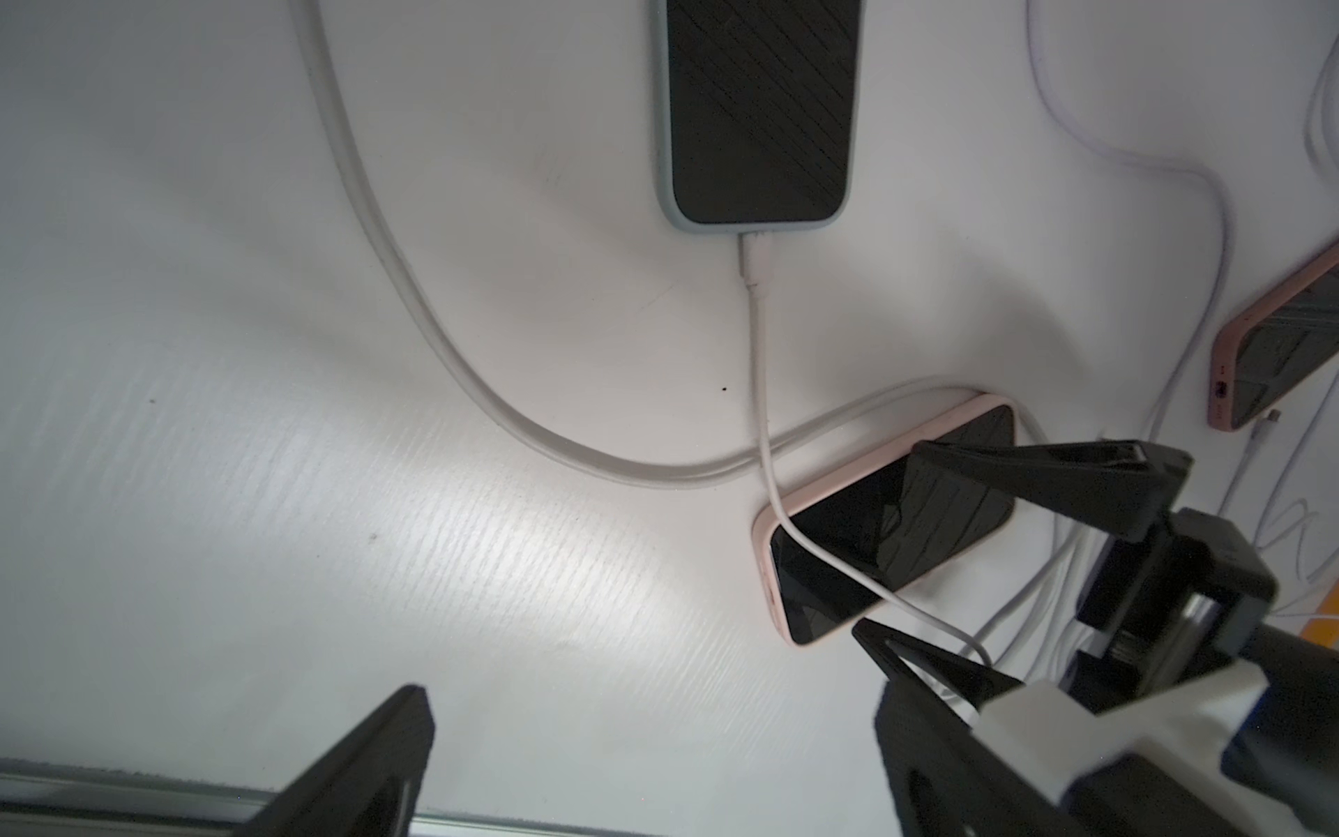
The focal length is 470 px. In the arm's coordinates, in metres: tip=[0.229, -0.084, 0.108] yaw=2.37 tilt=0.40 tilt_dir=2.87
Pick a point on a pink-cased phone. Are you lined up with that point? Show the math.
Pink-cased phone: at (946, 423)
Where the gripper would land: (573, 497)
Error right in the picture: about 0.184 m
Error up in the picture: about 0.013 m
Picture right, in the arm's axes = (cos(yaw), sin(yaw)) = (cos(2.37), sin(2.37)) = (-0.717, 0.697)
Picture up, in the arm's axes = (-sin(yaw), cos(yaw)) = (-0.697, -0.717)
Move = error right * picture right + error up * picture up = 0.184 * (-0.717, 0.697) + 0.013 * (-0.697, -0.717) = (-0.141, 0.119) m
Target = tip + move = (0.229, -0.084) + (-0.141, 0.119) = (0.088, 0.035) m
Length of the move = sqrt((-0.141)^2 + 0.119^2) = 0.185 m
Lined up (within 0.02 m)? 0.185 >= 0.02, so no
